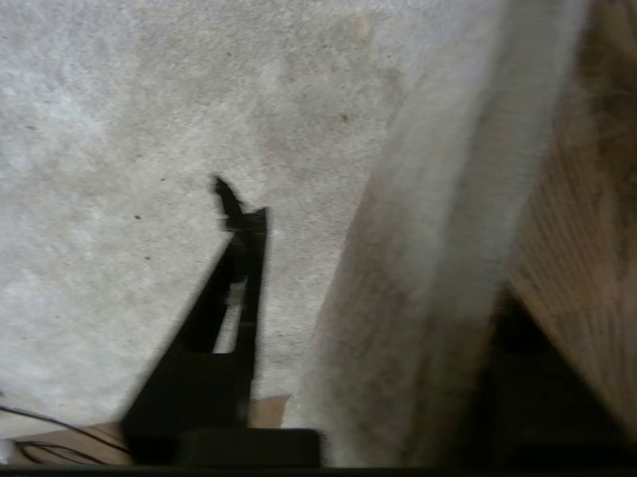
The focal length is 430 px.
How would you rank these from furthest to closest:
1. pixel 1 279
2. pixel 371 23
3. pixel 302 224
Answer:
pixel 1 279 → pixel 302 224 → pixel 371 23

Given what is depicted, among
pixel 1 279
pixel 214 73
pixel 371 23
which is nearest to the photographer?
pixel 371 23

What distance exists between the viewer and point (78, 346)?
0.539 m

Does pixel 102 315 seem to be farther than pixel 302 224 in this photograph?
Yes

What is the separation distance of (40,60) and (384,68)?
22.9cm

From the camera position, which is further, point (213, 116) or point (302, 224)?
point (302, 224)

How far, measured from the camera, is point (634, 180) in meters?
0.255

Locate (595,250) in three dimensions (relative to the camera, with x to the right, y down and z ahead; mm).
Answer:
(183, 8, 289)

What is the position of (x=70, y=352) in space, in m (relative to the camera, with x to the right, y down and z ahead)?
(-0.325, 0.149, 0.554)

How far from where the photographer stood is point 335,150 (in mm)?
296

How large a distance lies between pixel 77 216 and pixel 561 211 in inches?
15.07

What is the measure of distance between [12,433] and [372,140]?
0.929 m

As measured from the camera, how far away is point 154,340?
0.497 m

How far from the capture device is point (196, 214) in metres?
0.355

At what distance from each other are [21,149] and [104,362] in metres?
0.320

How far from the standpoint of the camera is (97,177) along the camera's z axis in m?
0.347

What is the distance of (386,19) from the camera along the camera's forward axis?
236 mm

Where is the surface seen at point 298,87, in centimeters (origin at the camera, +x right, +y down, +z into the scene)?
(-1.3, -9.4, 27.0)

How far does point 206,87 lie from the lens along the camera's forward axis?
279 millimetres

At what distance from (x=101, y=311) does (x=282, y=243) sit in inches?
9.98

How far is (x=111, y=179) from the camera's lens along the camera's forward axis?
345 mm

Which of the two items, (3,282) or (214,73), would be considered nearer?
(214,73)

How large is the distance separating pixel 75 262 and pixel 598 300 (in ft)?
1.504
